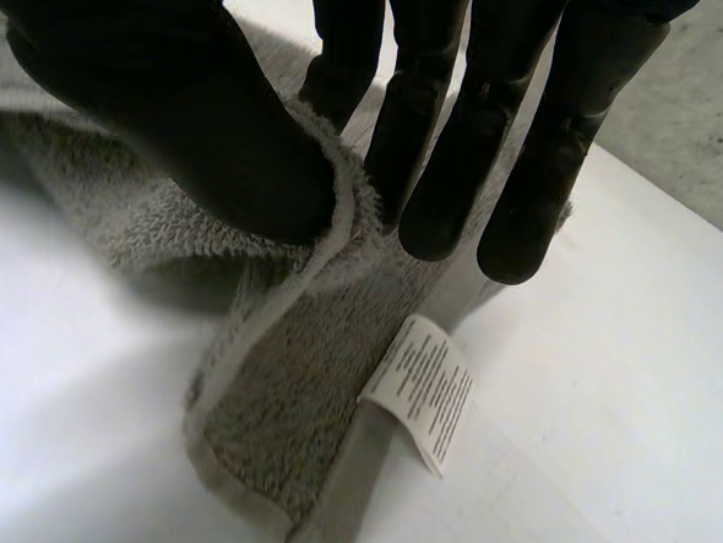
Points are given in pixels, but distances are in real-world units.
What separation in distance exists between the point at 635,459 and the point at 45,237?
0.815ft

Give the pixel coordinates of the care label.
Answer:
[419,391]

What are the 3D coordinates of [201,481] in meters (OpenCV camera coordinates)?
(-0.044, 0.057, 0.131)

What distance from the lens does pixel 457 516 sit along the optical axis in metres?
0.15

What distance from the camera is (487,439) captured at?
182mm

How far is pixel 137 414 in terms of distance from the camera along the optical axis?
0.14m

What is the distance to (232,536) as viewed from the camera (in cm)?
12.5

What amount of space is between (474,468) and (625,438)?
0.294 feet

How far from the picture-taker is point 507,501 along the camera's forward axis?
0.17m

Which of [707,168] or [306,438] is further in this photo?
[707,168]

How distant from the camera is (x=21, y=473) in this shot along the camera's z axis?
117mm

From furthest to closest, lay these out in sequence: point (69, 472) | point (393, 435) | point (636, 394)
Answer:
point (636, 394) → point (393, 435) → point (69, 472)

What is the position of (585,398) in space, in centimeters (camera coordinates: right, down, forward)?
(10.3, 5.9, 22.2)

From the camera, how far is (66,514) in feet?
0.38

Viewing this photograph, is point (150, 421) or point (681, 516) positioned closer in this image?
point (150, 421)

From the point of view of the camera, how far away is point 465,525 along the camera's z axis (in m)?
0.15

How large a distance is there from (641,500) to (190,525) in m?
0.17

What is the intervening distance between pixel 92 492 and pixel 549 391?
7.07 inches
